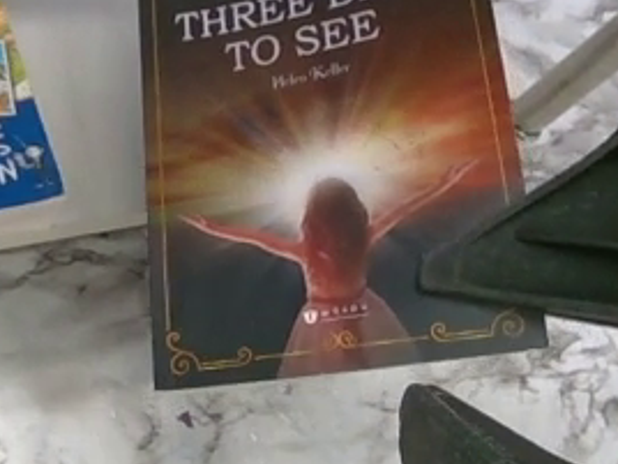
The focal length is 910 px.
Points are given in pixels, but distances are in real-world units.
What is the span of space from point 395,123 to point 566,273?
0.269 feet

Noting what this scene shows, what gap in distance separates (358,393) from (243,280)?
0.675 feet

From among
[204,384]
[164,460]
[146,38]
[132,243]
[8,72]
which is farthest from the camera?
[132,243]

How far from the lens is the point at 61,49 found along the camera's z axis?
0.440 metres

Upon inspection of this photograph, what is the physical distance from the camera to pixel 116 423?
434 millimetres

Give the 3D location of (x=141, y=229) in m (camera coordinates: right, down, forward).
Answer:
(-0.093, -0.001, 0.493)

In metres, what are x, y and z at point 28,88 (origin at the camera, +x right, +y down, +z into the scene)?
(-0.121, -0.062, 0.383)

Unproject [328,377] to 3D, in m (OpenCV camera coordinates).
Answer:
(0.010, 0.082, 0.509)

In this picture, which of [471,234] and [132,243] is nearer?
[471,234]

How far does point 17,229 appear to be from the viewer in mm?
369

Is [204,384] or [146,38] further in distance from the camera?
[146,38]

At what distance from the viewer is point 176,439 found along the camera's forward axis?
1.463ft

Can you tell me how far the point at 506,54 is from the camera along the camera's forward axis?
72.6cm

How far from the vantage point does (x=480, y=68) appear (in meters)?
0.353

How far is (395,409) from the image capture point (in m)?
0.522

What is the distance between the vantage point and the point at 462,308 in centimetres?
33.4

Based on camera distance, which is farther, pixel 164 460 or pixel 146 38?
pixel 164 460

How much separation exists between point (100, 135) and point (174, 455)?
16.2 centimetres

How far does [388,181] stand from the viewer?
0.344 metres

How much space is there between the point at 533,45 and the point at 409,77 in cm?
42.6

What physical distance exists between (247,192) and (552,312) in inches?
4.54

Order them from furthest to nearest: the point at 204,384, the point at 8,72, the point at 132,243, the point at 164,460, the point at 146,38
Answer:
1. the point at 132,243
2. the point at 164,460
3. the point at 8,72
4. the point at 146,38
5. the point at 204,384
